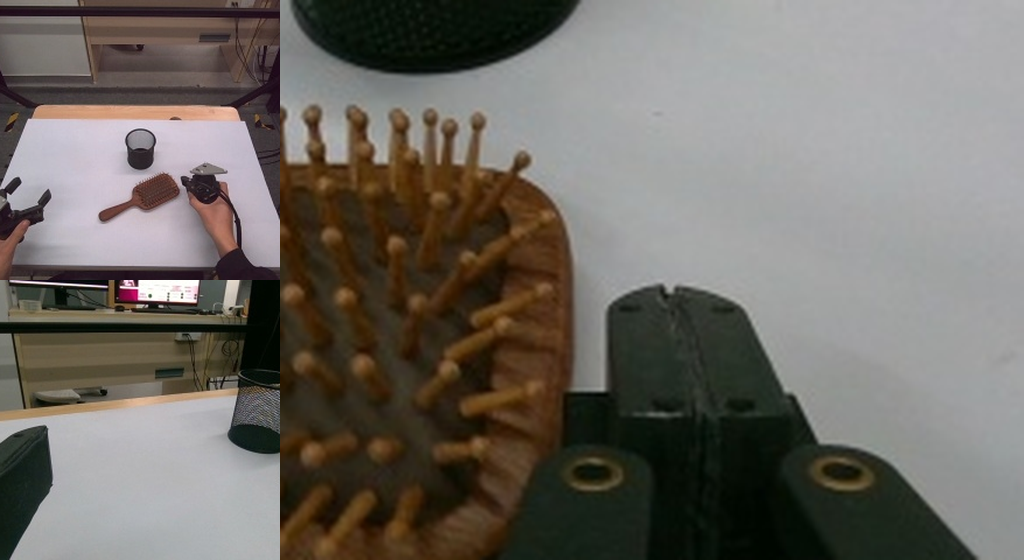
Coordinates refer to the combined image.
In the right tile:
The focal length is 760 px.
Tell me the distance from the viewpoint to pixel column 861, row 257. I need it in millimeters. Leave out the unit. 162
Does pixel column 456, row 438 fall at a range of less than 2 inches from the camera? Nope.
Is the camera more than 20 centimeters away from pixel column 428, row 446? Nope.
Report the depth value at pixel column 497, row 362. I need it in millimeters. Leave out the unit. 111
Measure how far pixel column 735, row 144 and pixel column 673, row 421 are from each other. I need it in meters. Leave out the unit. 0.118
